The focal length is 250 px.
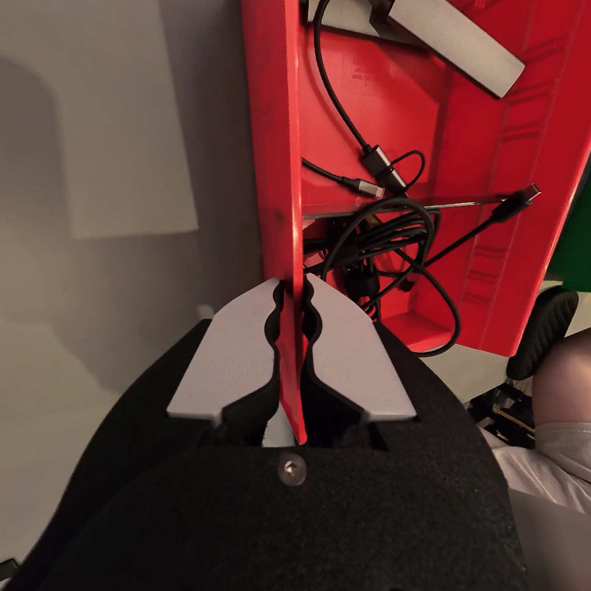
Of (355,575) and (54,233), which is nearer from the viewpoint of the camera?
(355,575)

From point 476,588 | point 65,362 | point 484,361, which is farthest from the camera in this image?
point 484,361

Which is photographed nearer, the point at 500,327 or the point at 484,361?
the point at 500,327

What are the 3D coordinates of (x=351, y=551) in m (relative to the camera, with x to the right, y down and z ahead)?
(0.009, 0.041, 0.040)

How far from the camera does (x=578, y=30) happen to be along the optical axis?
0.149 m

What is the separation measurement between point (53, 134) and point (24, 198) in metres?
0.040

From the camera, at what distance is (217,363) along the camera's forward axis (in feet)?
0.251

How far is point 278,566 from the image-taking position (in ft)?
0.125

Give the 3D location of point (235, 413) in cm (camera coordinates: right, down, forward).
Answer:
(-1.6, 3.1, 6.4)

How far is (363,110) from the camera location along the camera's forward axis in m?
0.192

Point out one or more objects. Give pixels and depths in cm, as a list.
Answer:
- red bin [271,128]: 12.1 cm
- white table [96,287]: 17.0 cm
- grey hub [454,44]: 16.3 cm

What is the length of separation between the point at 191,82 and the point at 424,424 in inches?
8.25

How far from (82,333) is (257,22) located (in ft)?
0.702

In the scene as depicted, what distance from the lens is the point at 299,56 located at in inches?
6.44

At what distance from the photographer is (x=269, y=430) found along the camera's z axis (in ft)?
0.924

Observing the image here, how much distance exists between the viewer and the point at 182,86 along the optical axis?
0.151m

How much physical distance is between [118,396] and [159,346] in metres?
0.053

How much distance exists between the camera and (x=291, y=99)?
0.097 meters
